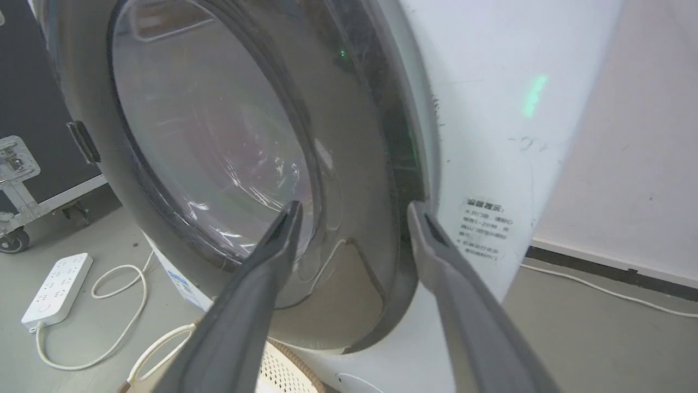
Work out whether pixel x=410, y=192 or pixel x=545, y=244 is the more distant one.
Answer:
pixel x=545, y=244
How much distance separates the camera from pixel x=641, y=182?
Answer:
54.1 centimetres
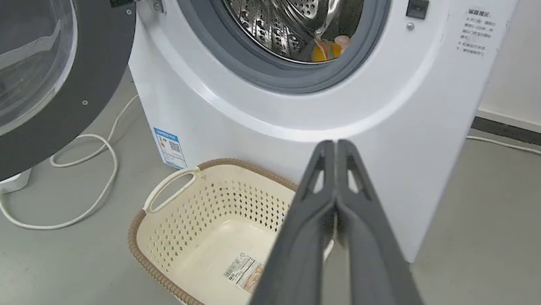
Work out whether pixel x=338, y=4 or pixel x=61, y=134 is the more distant one.
Answer:
pixel x=338, y=4
How much distance separates the camera from pixel x=5, y=63?
Answer:
40.9 centimetres
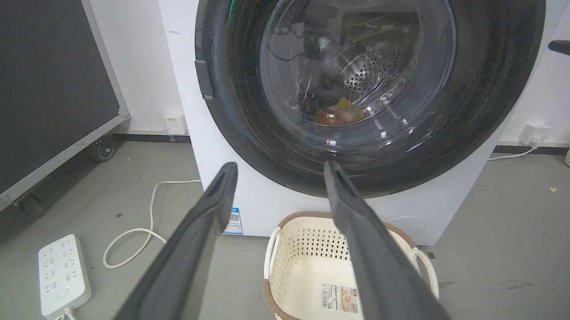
Work out whether pixel x=367, y=59 or pixel x=507, y=238 is the more distant one.
Answer:
pixel x=507, y=238
How much distance separates the camera from pixel x=281, y=249?
Answer:
50.5 centimetres
